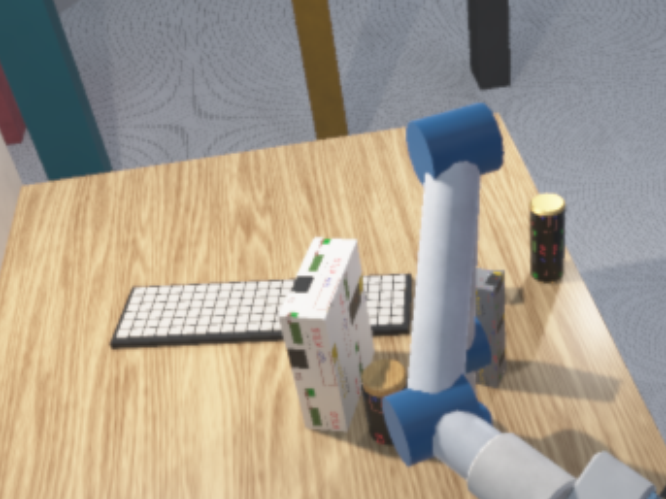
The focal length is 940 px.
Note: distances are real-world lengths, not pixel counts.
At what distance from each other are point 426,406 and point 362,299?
476 mm

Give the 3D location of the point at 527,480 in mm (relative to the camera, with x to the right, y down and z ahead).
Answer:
(153, 184, 725)

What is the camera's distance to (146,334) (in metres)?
1.42

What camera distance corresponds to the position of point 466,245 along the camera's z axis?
2.758 ft

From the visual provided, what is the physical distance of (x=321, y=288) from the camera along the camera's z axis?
3.798 feet

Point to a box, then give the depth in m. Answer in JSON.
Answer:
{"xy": [329, 332], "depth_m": 1.131}

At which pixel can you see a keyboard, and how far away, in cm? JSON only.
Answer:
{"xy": [241, 311], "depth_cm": 143.2}

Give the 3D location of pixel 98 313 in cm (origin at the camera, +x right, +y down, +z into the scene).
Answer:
(-35.1, 10.0, 150.4)

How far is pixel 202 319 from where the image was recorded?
143.0 centimetres

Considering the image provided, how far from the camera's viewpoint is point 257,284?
148.4 cm

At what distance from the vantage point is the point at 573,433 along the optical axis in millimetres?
1165

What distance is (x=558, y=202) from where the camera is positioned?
134.3cm

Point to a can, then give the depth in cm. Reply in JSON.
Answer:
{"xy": [546, 237], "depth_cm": 135.4}

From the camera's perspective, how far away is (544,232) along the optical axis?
1349 millimetres
